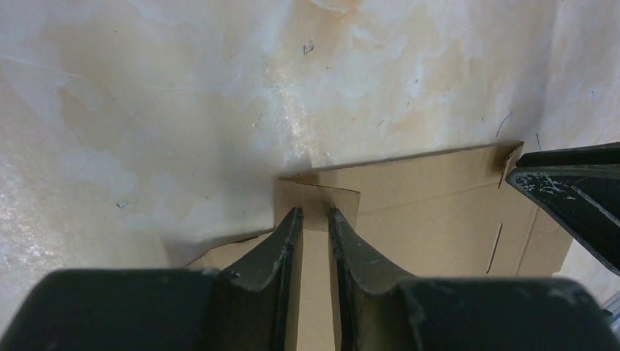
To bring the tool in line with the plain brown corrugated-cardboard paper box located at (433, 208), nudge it right.
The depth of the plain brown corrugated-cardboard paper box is 211 millimetres.
